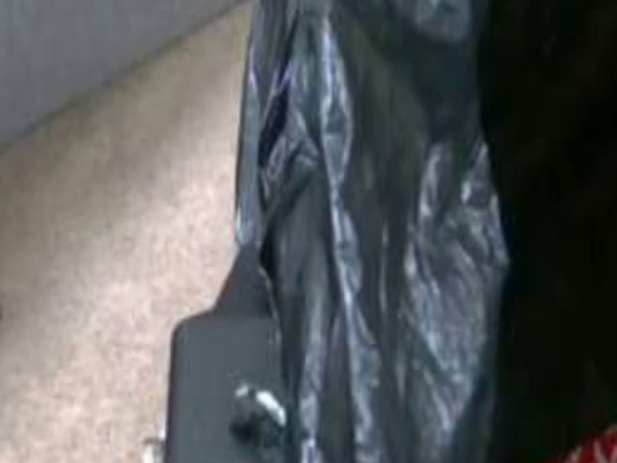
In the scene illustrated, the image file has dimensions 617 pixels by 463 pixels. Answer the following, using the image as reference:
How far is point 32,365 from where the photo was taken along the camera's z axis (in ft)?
1.715

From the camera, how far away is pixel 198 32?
72.6cm

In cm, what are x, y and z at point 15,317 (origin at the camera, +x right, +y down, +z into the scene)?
(-21.6, 4.7, 54.9)

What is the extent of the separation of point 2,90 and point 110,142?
0.308ft

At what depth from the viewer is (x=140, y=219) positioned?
0.594m

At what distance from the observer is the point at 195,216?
59.0 centimetres

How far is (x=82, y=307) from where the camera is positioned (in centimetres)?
55.0

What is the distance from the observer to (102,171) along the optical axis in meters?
0.633

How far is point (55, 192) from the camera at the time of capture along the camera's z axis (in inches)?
24.48

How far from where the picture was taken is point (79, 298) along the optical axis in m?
0.556

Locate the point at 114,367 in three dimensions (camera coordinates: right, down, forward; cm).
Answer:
(-13.2, 7.0, 51.7)

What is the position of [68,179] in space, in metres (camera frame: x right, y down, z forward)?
(-0.200, -0.033, 0.631)

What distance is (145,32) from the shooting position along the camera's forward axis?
0.686 m
